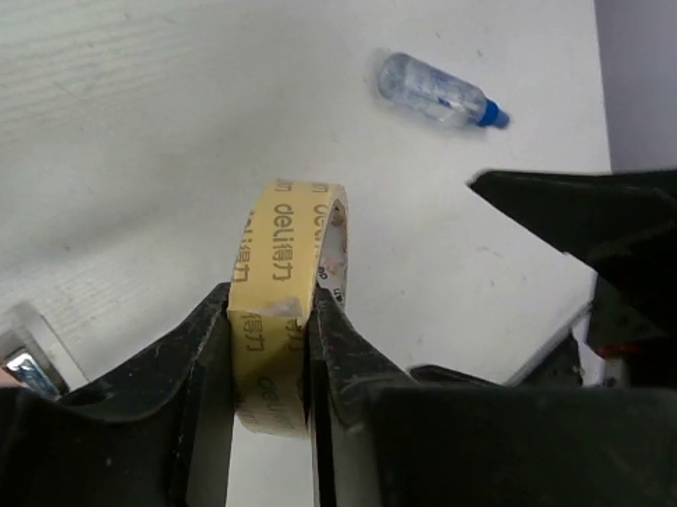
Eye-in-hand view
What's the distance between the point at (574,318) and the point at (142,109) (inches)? 20.0 inches
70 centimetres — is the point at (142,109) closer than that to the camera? yep
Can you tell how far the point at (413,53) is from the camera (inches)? 15.6 inches
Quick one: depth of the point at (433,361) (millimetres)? 462 millimetres
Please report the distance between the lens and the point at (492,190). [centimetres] 23.8 centimetres
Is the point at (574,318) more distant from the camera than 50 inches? nope
